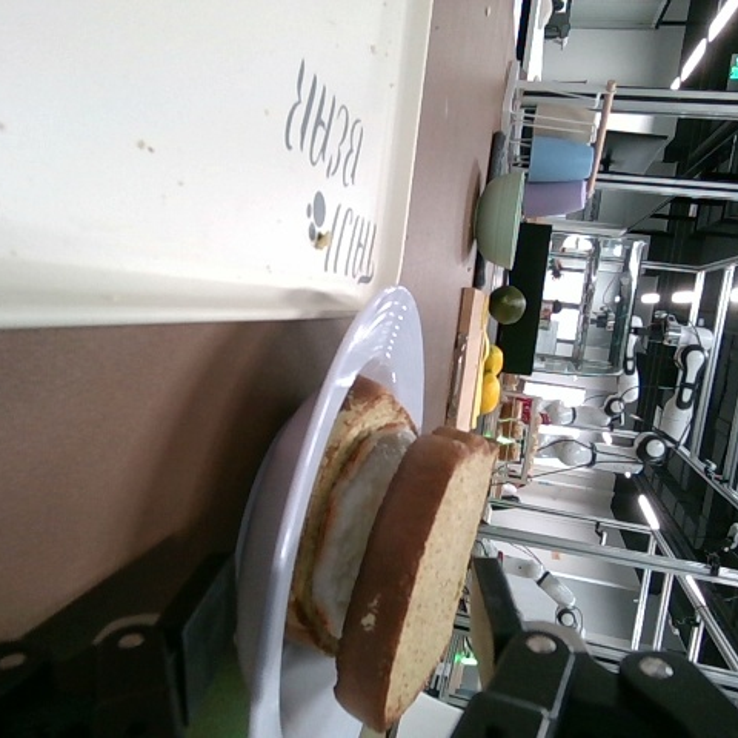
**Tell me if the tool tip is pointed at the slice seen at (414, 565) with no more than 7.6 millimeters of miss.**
no

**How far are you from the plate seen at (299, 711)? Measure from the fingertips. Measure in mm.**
99 millimeters

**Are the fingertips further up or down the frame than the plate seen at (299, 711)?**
up

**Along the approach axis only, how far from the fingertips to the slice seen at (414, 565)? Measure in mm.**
32 millimeters

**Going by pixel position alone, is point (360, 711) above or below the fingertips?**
below

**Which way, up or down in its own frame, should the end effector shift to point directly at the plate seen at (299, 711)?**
down

